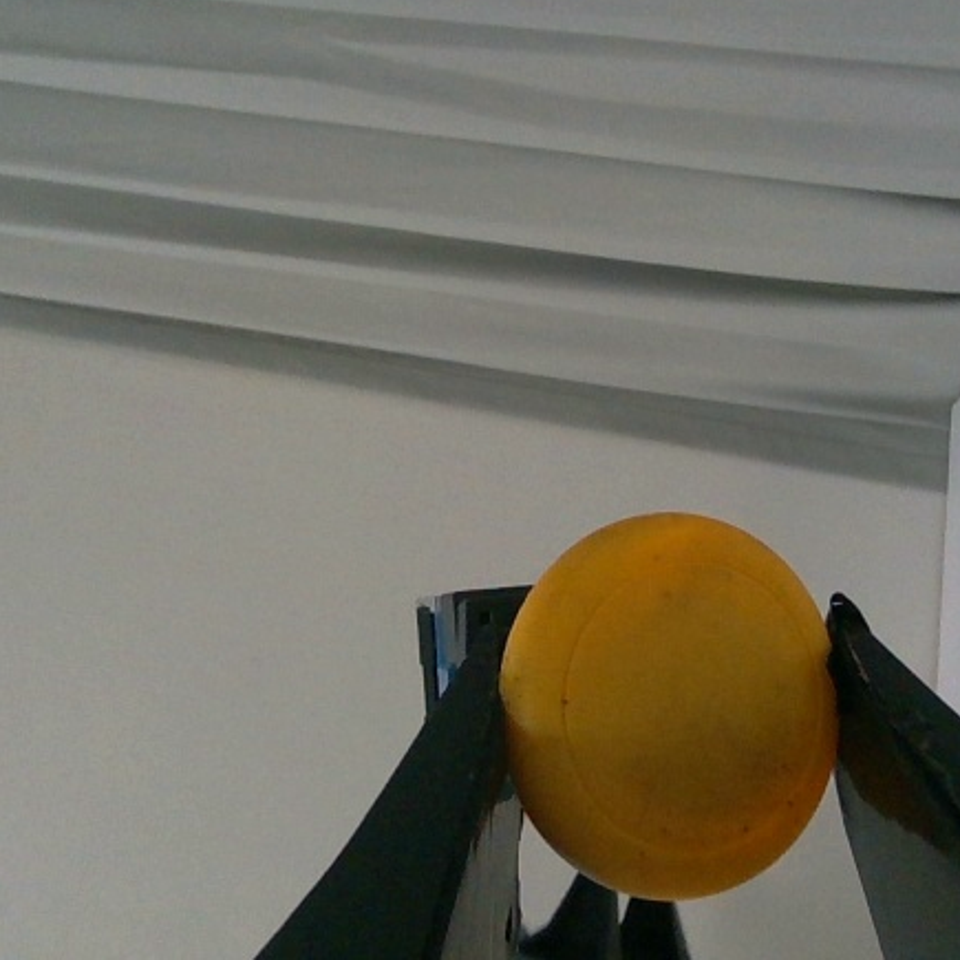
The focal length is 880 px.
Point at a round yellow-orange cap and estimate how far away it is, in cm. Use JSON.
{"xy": [665, 683], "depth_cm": 8.6}
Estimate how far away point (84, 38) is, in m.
0.52
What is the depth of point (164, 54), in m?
0.52
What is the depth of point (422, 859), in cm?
6.6
